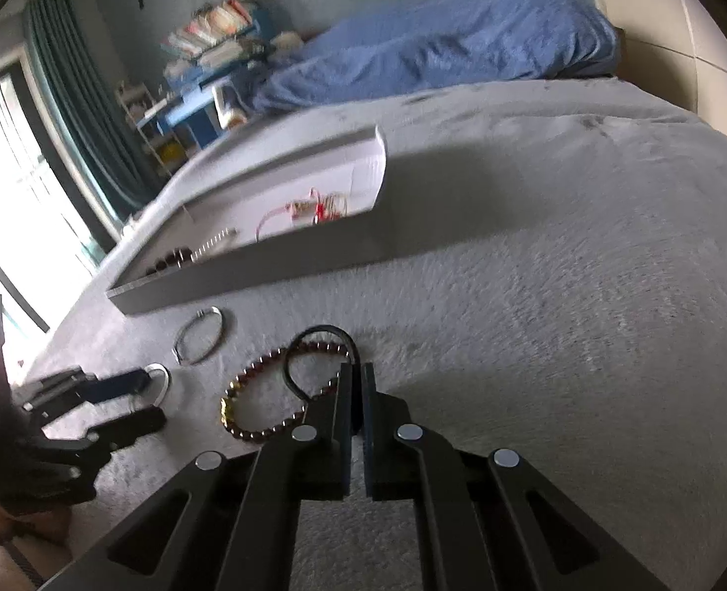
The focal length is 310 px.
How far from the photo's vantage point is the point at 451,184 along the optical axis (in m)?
0.234

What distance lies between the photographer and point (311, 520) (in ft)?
0.296

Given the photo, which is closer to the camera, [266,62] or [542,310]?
[542,310]

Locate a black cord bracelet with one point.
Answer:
(320, 334)

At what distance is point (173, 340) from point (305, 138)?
473mm

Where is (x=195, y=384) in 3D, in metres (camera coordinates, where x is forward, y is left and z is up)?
(0.158, 0.101, -0.053)

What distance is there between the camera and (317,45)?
0.938m

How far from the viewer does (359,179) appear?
0.920 ft

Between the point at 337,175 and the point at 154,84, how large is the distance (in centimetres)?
230.9

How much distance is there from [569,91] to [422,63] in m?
0.453

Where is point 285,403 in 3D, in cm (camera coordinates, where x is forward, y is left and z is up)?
(13.3, 3.6, -5.1)

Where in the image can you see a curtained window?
[84,124]

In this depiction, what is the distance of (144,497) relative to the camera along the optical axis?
0.106 metres

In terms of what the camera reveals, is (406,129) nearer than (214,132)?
Yes

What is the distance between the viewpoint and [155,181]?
66.60 inches

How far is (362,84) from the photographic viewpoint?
0.779 meters

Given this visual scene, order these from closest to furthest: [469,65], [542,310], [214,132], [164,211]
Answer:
[542,310] < [164,211] < [469,65] < [214,132]

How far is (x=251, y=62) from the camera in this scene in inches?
40.78

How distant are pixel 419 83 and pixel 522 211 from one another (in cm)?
78.8
